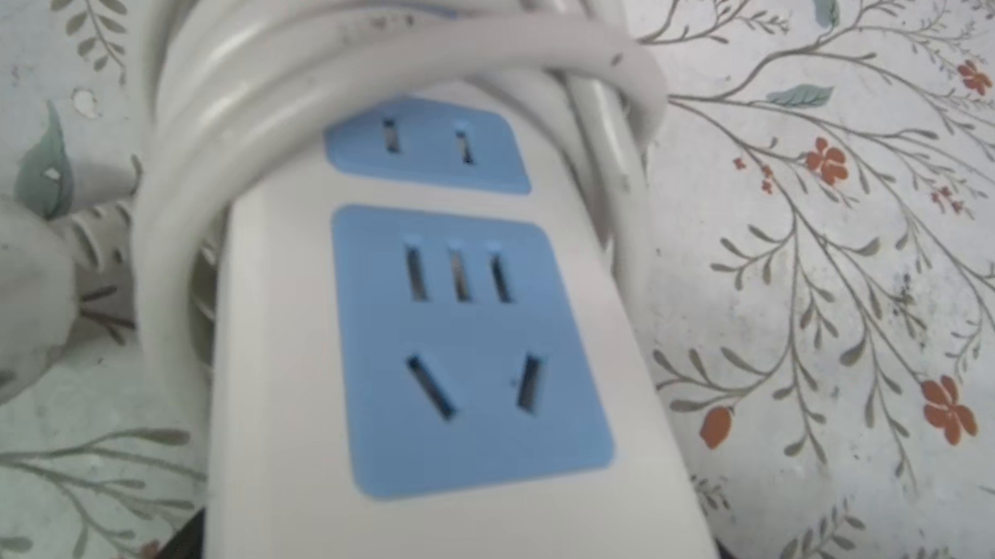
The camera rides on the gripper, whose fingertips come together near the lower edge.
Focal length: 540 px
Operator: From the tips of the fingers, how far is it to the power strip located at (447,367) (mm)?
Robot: about 44 mm
